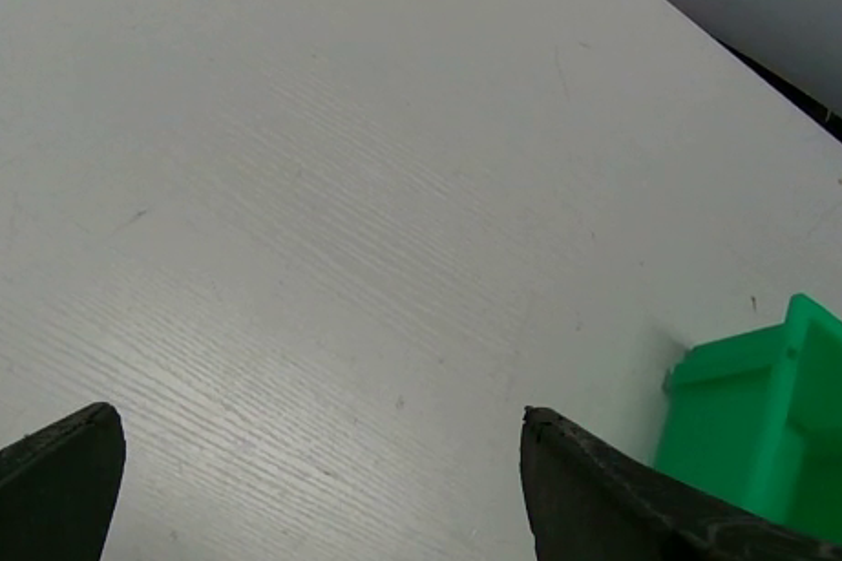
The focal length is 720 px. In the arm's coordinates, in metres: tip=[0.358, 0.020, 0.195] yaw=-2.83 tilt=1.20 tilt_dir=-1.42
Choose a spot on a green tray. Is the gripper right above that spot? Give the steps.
Green tray: at (749, 417)
Going straight down, the gripper lands at: (179, 489)
Gap right in the image ≈ 0.256 m
Gap up in the image ≈ 0.035 m
Image right, in the arm's axes = (cos(yaw), sin(yaw)) = (cos(-2.83), sin(-2.83)) = (-0.952, -0.307)
Image up, in the arm's axes = (-sin(yaw), cos(yaw)) = (0.307, -0.952)
Move = gap right × image right + gap up × image up = 0.256 × (-0.952, -0.307) + 0.035 × (0.307, -0.952) = (-0.233, -0.112) m
Target = tip + move = (0.358, 0.020) + (-0.233, -0.112) = (0.125, -0.092) m
Distance to move = √((-0.233)² + (-0.112)²) = 0.259 m
Lined up (within 0.02 m)? 0.259 ≥ 0.02, so no
